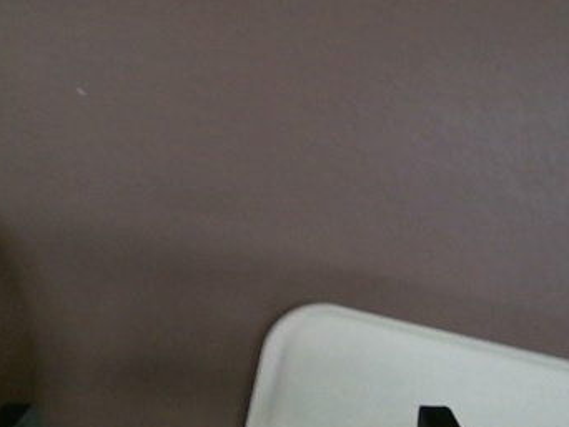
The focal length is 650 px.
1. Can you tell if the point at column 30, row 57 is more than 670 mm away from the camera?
No.
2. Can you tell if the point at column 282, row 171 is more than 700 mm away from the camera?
No.
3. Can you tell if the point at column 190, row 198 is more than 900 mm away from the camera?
No.
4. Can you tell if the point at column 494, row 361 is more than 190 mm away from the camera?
Yes.
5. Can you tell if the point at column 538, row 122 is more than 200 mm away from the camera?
Yes.
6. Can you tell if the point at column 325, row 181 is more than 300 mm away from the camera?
Yes.
